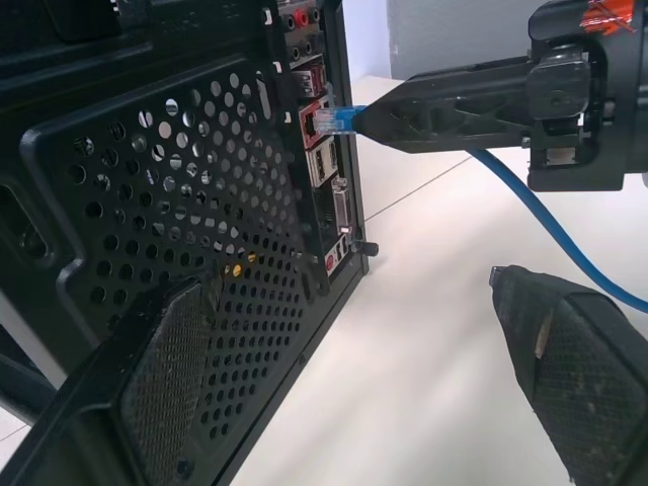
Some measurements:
[request] For this image, determine the depth of point <181, 308>. Give it in millimetres. Tell me briefly.
[reply] 77 mm or so.
[request] Point <317, 371> — depth, in millimetres? Tell me briefly.
[reply] That's 234 mm.
[request] What is the Euclidean distance between point <181, 308> and point <317, 371>, in millimetres? Tell me briefly.
[reply] approx 170 mm
[request] what is distance of point <97, 323> to the camera
Give it in millimetres. Tell me briefly.
[reply] Somewhere near 114 mm.
